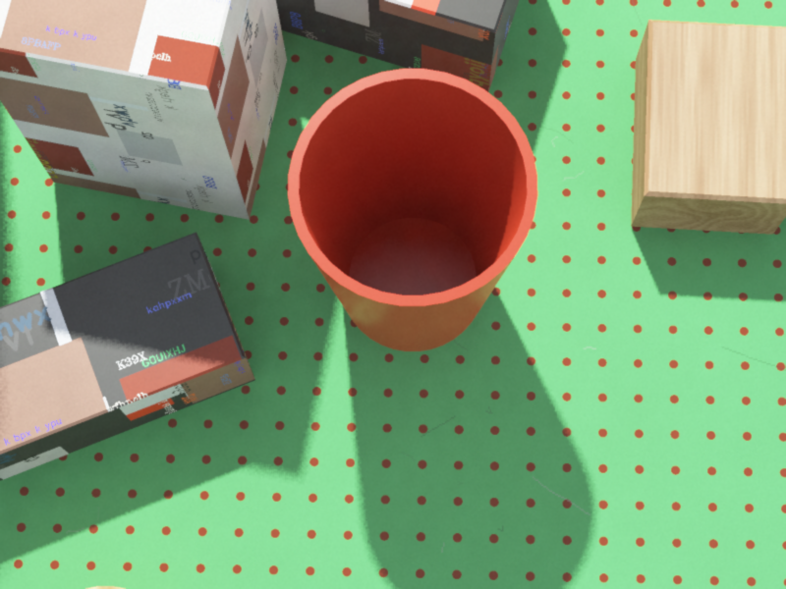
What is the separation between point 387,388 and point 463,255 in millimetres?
51

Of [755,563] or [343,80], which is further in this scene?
[343,80]

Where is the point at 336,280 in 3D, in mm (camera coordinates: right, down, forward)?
(-15, -4, 459)

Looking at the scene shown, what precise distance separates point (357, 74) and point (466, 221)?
0.241ft

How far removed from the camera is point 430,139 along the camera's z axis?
510 millimetres

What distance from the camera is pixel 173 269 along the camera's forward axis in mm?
530

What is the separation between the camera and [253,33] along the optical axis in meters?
0.51

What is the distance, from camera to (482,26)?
532 mm

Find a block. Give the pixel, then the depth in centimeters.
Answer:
(709,128), 54.0 centimeters

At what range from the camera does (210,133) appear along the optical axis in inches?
19.34

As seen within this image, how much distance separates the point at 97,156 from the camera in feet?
1.76

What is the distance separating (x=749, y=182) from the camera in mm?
536

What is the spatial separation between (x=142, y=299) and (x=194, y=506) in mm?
72

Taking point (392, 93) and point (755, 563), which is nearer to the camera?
point (392, 93)

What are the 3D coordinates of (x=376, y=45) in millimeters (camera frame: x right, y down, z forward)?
(-6, -85, 574)

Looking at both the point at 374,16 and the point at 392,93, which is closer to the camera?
the point at 392,93

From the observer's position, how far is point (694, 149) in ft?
1.77

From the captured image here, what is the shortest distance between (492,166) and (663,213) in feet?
0.27
